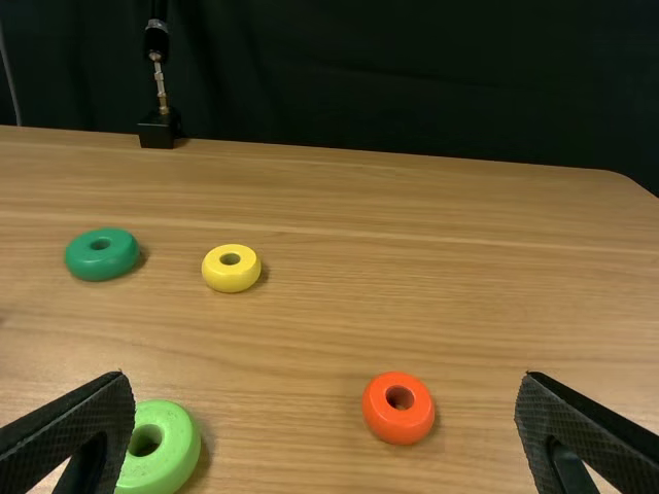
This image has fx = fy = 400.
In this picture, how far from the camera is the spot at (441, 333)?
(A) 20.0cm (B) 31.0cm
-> B
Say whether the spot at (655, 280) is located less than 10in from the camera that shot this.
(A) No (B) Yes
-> A
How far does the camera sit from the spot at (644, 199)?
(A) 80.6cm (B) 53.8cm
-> B
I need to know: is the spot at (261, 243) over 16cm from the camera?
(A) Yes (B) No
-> A
